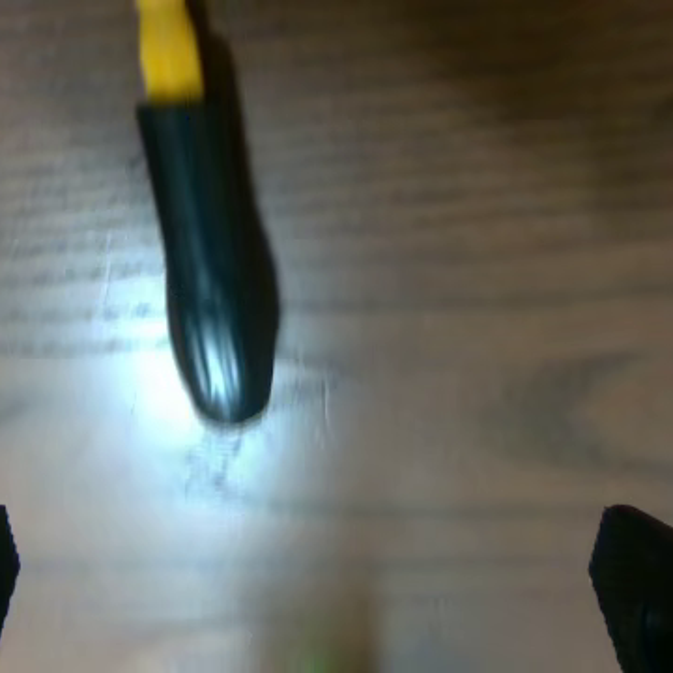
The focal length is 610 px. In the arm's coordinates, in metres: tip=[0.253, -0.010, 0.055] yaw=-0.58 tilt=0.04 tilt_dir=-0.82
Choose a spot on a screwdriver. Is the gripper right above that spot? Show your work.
Screwdriver: pixel (223, 357)
Going straight down, the gripper lands at: (289, 354)
Offset right in the picture ≈ -0.015 m
Offset up in the picture ≈ 0.010 m
Picture right, in the arm's axes = (cos(yaw), sin(yaw)) = (cos(-0.58), sin(-0.58)) = (0.836, -0.548)
Picture up, in the arm's axes = (-sin(yaw), cos(yaw)) = (0.548, 0.836)
Move = offset right × picture right + offset up × picture up = -0.015 × (0.836, -0.548) + 0.010 × (0.548, 0.836) = (-0.007, 0.017) m
Target = tip + move = (0.253, -0.010) + (-0.007, 0.017) = (0.246, 0.007) m
Length of the move = √((-0.007)² + 0.017²) = 0.018 m
Lined up (within 0.02 m)? 0.018 < 0.02, so yes
